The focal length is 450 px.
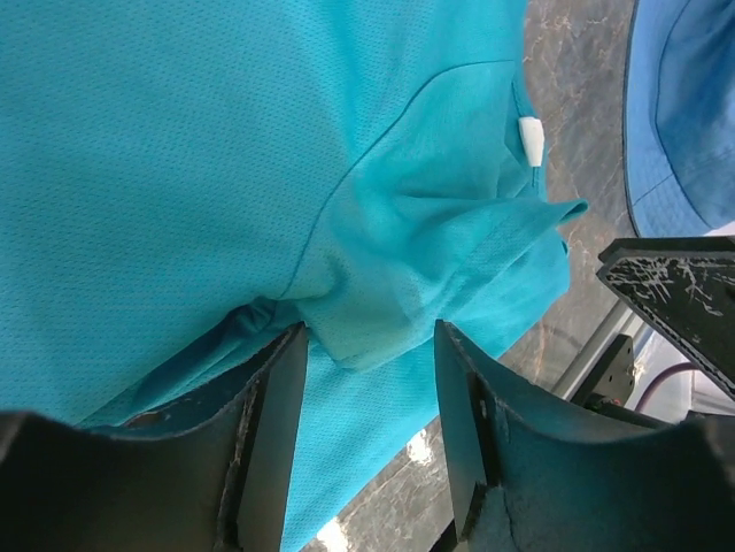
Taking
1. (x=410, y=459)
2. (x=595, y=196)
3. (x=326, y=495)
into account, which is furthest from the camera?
(x=595, y=196)

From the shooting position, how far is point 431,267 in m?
0.17

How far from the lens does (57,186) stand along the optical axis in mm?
109

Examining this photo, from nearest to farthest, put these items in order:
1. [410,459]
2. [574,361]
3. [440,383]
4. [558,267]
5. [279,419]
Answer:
[279,419]
[440,383]
[410,459]
[558,267]
[574,361]

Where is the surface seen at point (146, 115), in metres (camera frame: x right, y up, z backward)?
(-0.060, 0.043, -0.117)

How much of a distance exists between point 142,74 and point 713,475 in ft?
0.45

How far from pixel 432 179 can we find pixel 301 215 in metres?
0.08

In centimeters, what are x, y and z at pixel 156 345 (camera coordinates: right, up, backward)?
(-5.8, -1.8, -11.9)

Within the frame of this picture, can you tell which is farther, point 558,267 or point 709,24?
point 709,24

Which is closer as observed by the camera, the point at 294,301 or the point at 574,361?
the point at 294,301

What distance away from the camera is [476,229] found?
19.2 cm

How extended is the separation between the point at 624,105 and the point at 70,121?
1.214ft

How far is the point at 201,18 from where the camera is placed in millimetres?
123

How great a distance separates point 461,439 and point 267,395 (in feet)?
0.14

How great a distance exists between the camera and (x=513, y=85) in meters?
0.23

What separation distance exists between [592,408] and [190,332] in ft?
1.10

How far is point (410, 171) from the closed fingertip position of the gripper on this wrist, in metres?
0.07

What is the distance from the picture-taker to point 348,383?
0.602 feet

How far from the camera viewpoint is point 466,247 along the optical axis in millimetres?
189

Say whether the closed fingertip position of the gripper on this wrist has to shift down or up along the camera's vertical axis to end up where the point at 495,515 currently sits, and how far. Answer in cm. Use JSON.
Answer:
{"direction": "down", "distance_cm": 2.2}

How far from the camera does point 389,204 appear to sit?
17.4 centimetres

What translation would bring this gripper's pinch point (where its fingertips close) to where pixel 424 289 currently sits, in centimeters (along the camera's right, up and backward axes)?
(2.0, 1.5, -1.4)

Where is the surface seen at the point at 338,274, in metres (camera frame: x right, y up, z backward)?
(-0.011, 0.001, -0.139)

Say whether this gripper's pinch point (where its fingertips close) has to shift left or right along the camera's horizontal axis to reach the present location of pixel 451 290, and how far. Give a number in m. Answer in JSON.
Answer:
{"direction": "right", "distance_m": 0.033}

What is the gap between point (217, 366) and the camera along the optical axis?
0.14 metres

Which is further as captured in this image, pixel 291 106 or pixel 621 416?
pixel 621 416

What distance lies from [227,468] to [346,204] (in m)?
0.10
